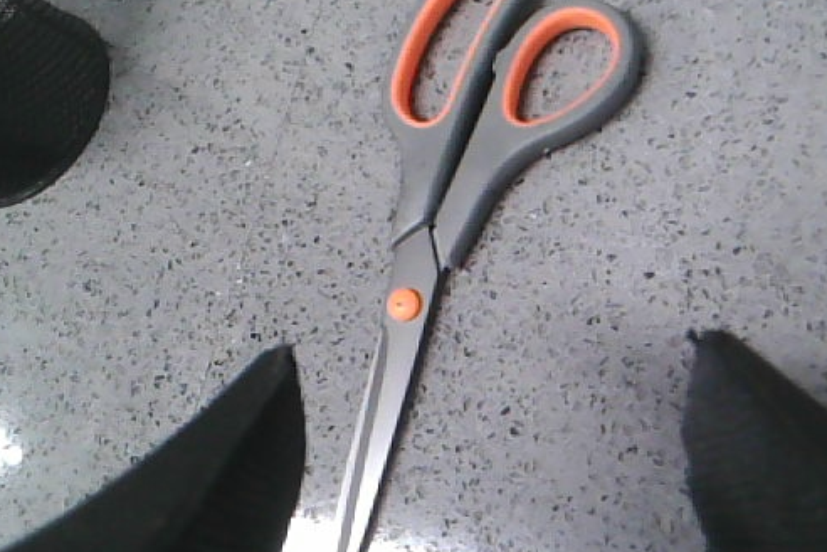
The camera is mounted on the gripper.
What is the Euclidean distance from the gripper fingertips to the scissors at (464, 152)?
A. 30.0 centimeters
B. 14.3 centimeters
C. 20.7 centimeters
B
